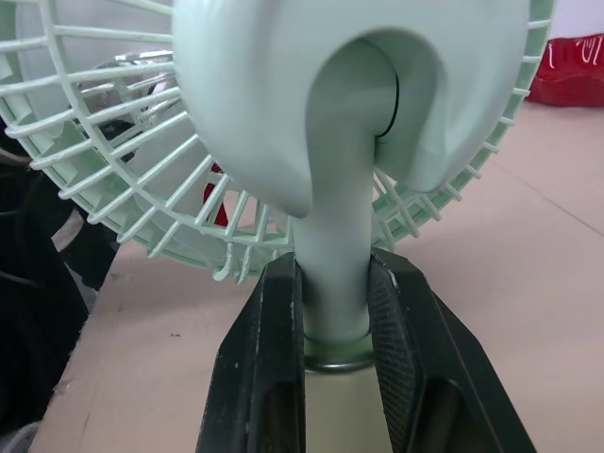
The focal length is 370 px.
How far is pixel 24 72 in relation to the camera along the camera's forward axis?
0.255ft

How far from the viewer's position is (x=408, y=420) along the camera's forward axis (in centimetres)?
6.3

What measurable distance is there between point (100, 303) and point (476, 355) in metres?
0.268

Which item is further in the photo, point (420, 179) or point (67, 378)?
point (67, 378)

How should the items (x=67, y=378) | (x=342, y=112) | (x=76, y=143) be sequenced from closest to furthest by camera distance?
(x=342, y=112), (x=76, y=143), (x=67, y=378)

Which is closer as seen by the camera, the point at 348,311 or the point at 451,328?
the point at 451,328

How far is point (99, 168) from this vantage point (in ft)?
0.282

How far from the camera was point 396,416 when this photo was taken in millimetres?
68

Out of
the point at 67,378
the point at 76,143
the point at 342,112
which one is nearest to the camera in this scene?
the point at 342,112

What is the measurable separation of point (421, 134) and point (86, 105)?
0.072 metres

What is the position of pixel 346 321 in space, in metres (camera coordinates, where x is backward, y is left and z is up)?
(-0.091, -0.010, -0.023)

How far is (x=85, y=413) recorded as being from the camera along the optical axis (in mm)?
183

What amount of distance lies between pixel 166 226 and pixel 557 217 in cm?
25.8

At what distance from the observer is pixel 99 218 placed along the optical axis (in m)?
0.085

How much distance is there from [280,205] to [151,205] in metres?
0.041

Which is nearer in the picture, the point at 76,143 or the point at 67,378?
the point at 76,143

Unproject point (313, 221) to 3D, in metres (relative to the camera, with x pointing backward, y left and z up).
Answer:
(-0.074, -0.002, 0.001)

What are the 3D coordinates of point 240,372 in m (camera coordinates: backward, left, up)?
(-0.060, 0.010, -0.023)

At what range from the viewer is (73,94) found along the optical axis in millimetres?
76

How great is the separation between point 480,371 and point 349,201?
0.121ft

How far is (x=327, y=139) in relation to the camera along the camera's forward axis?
63 millimetres

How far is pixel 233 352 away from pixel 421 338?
3.2cm

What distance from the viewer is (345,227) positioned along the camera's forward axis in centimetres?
7.6
